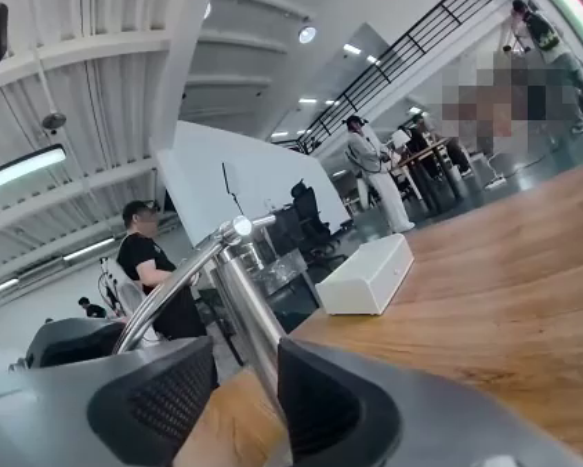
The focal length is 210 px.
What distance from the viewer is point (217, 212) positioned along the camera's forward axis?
9.107 ft

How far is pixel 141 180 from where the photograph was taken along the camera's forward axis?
295.6cm

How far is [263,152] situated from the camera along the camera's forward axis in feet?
13.490

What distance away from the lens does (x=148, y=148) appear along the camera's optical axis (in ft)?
7.847

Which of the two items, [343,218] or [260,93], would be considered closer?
[343,218]

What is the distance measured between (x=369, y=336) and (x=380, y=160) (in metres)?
2.526

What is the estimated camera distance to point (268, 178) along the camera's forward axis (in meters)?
3.872

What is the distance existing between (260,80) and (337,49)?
2.713 metres

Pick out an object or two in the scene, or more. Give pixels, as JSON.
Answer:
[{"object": "lamp post", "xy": [241, 290]}]

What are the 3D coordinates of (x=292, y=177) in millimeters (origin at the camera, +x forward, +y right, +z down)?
(4381, 31, -1188)

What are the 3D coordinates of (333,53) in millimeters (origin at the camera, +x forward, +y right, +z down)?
(5053, 1443, -5207)

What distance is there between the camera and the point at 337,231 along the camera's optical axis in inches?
187.11

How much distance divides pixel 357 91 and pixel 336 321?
7.290 meters

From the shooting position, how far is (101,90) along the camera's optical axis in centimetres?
119.1

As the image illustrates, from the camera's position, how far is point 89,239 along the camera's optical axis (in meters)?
3.053

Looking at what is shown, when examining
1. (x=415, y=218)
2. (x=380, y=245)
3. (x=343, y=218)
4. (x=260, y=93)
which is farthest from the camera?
(x=260, y=93)

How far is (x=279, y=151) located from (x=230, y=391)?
4.698 metres

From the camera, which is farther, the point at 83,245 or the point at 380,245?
the point at 83,245
